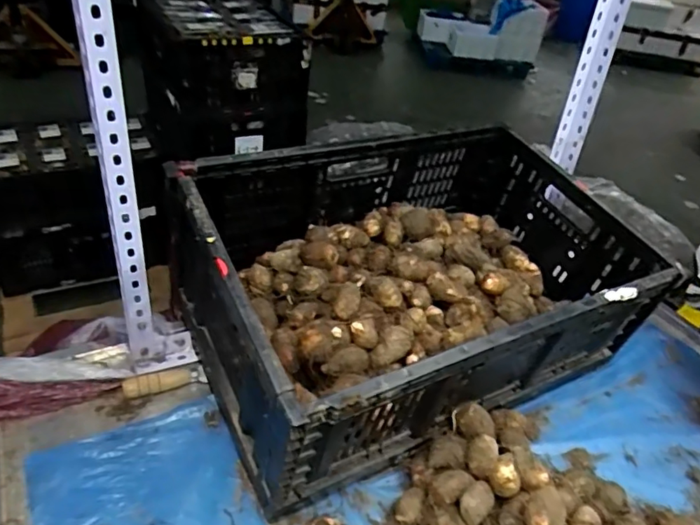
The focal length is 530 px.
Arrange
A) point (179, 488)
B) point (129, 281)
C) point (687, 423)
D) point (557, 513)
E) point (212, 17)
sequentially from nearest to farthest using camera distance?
point (557, 513) → point (179, 488) → point (129, 281) → point (687, 423) → point (212, 17)

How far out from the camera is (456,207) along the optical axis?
103.3cm

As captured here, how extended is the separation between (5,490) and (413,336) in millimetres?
516

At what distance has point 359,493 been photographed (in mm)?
647

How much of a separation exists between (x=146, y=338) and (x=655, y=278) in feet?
2.283

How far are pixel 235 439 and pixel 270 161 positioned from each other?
374 millimetres

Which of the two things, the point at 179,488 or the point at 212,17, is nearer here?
the point at 179,488

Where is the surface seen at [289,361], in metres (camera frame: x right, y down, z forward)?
(-0.075, 0.123, 0.663)

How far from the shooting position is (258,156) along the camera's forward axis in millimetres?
741

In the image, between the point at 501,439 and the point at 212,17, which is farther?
the point at 212,17

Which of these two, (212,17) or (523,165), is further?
(212,17)

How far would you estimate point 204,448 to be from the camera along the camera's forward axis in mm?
664

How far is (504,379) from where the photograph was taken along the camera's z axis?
718mm

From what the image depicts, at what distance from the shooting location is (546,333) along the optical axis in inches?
24.01

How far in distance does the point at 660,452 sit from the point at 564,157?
48.5cm

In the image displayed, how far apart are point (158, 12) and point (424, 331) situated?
72.30 inches

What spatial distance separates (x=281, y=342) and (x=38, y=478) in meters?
0.315

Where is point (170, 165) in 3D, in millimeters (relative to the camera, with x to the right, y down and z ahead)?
(-241, -129, 711)

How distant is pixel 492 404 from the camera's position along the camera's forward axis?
0.734m

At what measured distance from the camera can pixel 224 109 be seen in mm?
1718

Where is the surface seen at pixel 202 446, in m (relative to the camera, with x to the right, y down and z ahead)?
(-0.186, 0.230, 0.667)

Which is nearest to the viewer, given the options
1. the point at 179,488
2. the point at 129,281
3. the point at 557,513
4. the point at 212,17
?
the point at 557,513

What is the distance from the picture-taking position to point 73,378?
70.8 cm
